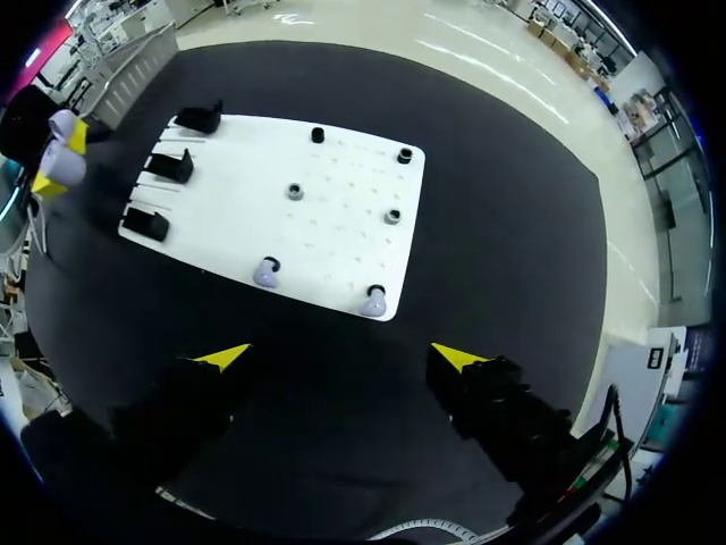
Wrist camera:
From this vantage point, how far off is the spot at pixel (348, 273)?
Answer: It's about 7.2 inches away.
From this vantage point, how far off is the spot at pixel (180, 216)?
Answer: It's about 7.1 inches away.
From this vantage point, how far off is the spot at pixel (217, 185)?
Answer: It's about 7.3 inches away.
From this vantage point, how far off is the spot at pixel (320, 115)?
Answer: It's about 8.1 inches away.
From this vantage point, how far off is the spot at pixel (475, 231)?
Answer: It's about 7.8 inches away.
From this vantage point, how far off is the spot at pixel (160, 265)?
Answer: It's about 6.8 inches away.
